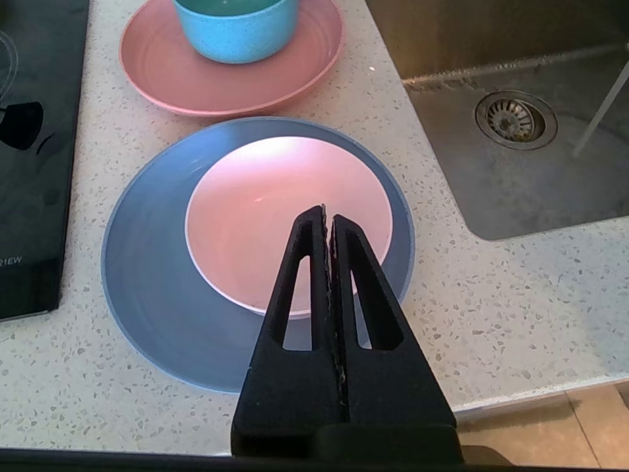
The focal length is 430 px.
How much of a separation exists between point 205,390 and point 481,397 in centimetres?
16.1

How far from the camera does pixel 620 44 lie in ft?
2.313

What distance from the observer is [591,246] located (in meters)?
0.305

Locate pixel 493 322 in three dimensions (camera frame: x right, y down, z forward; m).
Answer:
(0.111, 0.054, 0.271)

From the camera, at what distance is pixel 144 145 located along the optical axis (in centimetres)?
33.5

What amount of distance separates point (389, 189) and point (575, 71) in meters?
0.593

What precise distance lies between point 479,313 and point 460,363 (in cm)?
3.5

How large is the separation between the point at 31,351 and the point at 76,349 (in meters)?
0.030

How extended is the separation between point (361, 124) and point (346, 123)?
0.040 feet

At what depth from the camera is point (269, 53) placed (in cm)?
36.7

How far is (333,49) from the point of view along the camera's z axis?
1.194 ft

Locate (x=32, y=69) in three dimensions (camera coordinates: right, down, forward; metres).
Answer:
(-0.261, -0.155, 0.370)

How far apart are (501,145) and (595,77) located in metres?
0.216

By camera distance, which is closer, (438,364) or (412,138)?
(438,364)

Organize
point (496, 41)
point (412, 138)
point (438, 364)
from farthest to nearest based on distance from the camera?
point (496, 41), point (412, 138), point (438, 364)

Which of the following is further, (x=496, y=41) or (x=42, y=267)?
(x=496, y=41)

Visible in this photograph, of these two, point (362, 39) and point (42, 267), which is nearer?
point (42, 267)

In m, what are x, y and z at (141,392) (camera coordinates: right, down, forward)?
(-0.104, 0.094, 0.243)

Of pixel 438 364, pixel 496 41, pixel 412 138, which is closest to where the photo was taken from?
pixel 438 364

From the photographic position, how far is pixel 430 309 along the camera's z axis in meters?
0.273

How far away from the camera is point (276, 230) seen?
28.5 cm

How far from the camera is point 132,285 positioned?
25.8 cm

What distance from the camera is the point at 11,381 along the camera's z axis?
0.242 metres
